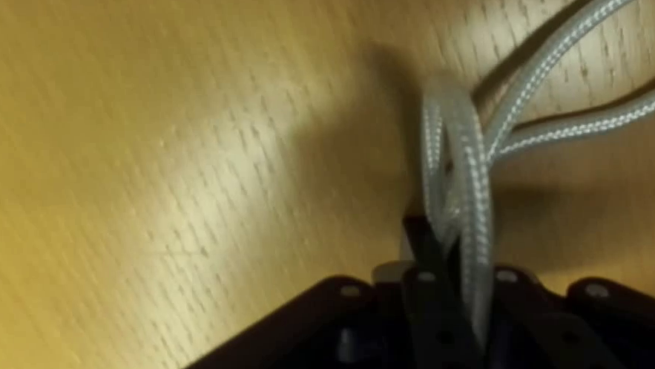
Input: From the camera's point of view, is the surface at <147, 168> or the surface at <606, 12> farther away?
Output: surface at <147, 168>
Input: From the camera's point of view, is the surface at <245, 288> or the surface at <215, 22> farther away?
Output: surface at <245, 288>
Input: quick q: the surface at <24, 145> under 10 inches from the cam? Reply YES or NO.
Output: YES
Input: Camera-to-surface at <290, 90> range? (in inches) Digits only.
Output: 6.4
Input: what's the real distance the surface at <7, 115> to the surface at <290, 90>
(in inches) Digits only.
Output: 3.5
